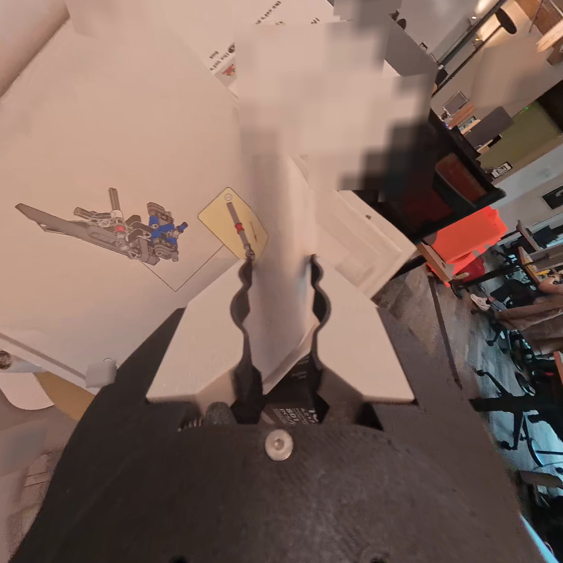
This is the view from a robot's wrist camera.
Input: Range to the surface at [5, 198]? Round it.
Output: 0.13 metres
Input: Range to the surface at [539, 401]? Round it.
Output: 1.66 metres
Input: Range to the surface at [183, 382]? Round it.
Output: 0.07 metres
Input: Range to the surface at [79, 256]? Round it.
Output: 0.13 metres
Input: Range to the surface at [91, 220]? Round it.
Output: 0.14 metres
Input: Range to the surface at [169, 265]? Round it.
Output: 0.14 metres
